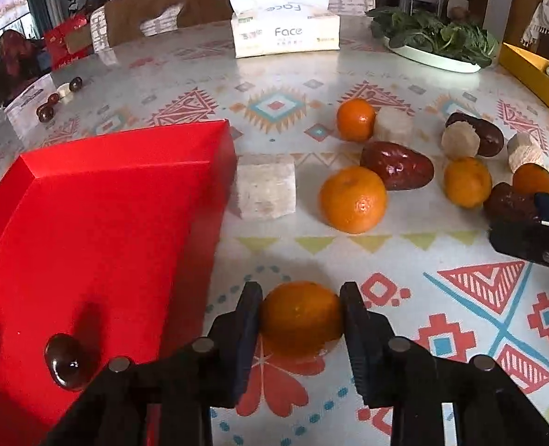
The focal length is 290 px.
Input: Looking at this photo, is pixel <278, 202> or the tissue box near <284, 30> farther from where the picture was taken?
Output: The tissue box near <284, 30>
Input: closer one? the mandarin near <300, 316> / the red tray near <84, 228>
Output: The mandarin
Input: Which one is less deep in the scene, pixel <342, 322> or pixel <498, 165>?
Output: Pixel <342, 322>
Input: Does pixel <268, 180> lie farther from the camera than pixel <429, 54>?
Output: No
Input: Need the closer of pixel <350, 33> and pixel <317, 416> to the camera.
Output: Pixel <317, 416>
